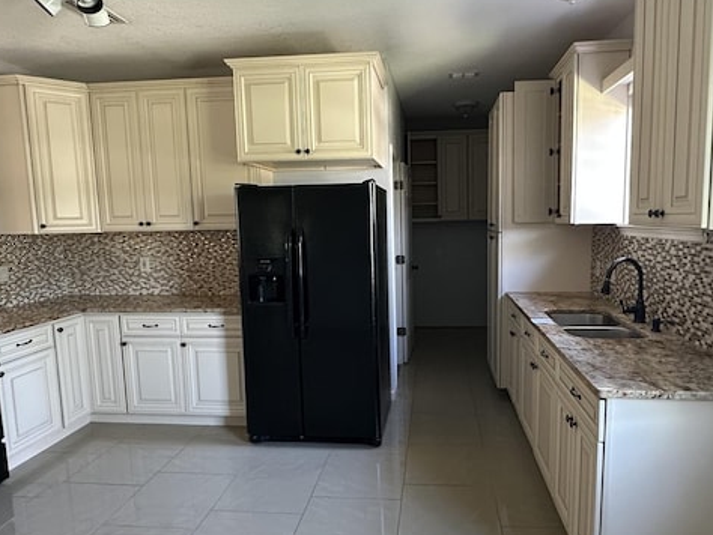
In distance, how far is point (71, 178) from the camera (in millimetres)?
3592

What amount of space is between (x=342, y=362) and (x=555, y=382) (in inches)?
52.6

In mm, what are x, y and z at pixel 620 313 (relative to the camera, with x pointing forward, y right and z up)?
(2641, 1543, -267)

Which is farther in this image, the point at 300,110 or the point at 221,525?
the point at 300,110

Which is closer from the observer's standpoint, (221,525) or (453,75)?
(221,525)

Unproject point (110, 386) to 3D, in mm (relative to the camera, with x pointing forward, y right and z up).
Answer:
(3512, -1755, -859)

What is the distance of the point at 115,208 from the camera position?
146 inches

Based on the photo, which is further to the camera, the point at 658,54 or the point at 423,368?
the point at 423,368

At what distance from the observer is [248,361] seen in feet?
10.1

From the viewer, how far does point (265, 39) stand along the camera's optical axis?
303 centimetres

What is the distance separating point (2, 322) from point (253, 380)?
1.59 meters

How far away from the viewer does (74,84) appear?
3548 mm

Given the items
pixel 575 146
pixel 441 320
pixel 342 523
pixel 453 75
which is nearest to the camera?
pixel 342 523

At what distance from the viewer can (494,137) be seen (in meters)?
3.63

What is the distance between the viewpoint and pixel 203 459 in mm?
2971

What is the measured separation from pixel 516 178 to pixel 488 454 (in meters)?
1.88

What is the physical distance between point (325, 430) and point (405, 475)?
2.07 ft

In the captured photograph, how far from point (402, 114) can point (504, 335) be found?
286cm

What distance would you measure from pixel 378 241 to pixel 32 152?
2494mm

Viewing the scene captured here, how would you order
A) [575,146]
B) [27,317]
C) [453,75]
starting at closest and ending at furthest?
1. [575,146]
2. [27,317]
3. [453,75]

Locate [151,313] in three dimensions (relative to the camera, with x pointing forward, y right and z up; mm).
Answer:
(3364, -1410, -317)

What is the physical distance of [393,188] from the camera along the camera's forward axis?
4.21 m

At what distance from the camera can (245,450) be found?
10.1 feet
